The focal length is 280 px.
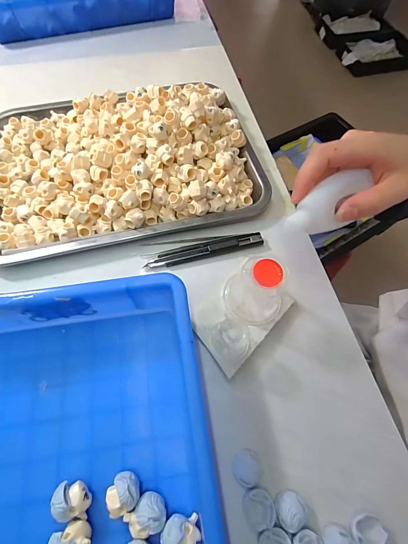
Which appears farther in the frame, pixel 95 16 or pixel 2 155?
pixel 95 16

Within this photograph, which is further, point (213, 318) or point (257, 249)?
point (257, 249)

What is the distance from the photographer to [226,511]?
22.4 centimetres

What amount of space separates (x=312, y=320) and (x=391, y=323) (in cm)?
14.5

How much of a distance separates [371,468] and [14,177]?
1.588 feet

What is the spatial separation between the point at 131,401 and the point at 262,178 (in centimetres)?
29.7

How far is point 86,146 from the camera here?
359 millimetres

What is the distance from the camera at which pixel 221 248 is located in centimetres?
31.9

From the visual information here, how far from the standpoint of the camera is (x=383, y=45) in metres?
1.777

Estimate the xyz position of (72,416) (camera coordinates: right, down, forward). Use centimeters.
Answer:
(-11.8, 12.7, 24.3)

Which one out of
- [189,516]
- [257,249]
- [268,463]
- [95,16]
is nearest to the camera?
[189,516]

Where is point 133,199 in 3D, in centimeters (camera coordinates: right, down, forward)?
(-8.1, -8.3, 30.0)

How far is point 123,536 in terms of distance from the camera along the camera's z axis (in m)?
0.210

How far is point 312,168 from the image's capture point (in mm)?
219

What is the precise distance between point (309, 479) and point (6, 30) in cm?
77.8

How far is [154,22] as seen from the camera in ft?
1.728

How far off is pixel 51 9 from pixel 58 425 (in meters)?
0.654

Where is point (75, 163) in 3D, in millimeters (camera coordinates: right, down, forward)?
(-157, -133, 319)

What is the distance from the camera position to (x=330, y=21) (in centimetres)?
177.3

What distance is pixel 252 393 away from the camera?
0.265 meters

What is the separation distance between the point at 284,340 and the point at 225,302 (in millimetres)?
71

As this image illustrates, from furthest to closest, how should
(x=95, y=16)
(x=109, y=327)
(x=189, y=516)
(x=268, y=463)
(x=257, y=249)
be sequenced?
(x=95, y=16) → (x=257, y=249) → (x=109, y=327) → (x=268, y=463) → (x=189, y=516)

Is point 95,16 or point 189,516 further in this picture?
point 95,16
